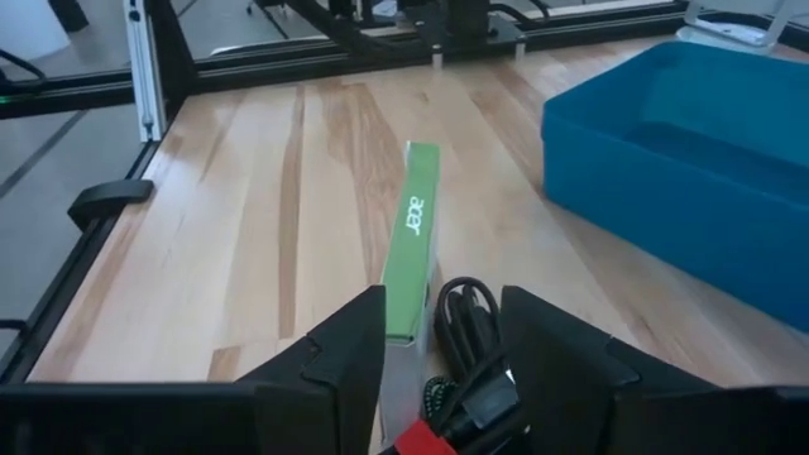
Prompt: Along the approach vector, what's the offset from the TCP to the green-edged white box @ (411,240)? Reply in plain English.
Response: In the gripper's forward direction, the gap from the tips to the green-edged white box @ (411,240) measures 4.5 centimeters.

